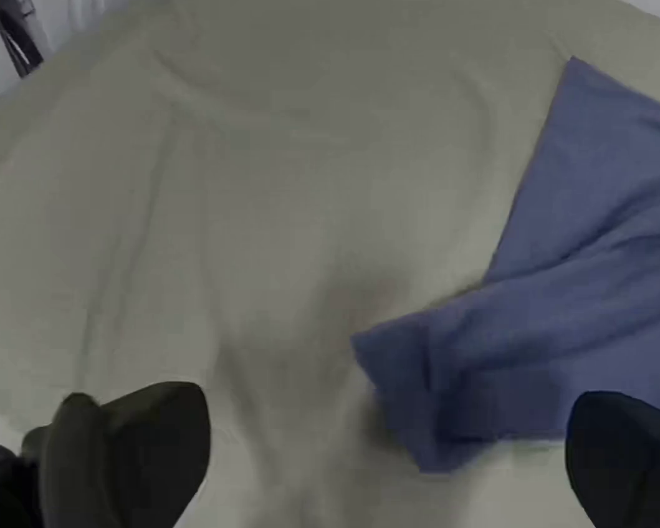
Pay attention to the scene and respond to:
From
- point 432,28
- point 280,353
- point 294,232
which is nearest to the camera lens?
point 280,353

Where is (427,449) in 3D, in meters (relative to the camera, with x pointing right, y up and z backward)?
(0.042, -0.086, -0.145)

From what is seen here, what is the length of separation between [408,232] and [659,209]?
0.193 meters

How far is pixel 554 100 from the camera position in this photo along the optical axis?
25.3cm

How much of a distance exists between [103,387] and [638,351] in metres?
0.301

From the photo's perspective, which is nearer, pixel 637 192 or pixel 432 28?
pixel 637 192

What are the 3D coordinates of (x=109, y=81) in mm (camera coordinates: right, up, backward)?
(-274, 205, -338)

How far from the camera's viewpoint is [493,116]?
0.247m

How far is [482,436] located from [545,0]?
73.8 centimetres

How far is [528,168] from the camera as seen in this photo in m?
0.215

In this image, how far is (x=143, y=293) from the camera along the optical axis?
19.7cm

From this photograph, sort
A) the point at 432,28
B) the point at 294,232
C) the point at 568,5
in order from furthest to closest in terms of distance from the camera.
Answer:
the point at 568,5, the point at 432,28, the point at 294,232

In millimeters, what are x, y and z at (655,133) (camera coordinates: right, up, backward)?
(304, 120, -219)

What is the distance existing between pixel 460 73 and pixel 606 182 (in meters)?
0.170

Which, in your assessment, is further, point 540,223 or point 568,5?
point 568,5

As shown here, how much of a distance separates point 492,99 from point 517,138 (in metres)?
0.053

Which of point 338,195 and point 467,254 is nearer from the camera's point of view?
point 467,254

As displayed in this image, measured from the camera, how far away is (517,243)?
0.188 meters

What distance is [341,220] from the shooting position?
20.9cm

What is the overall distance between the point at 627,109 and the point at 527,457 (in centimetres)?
32.7

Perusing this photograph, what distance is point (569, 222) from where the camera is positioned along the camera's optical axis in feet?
0.618

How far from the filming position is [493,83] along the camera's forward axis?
27.4 centimetres

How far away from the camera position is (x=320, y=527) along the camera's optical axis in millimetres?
136
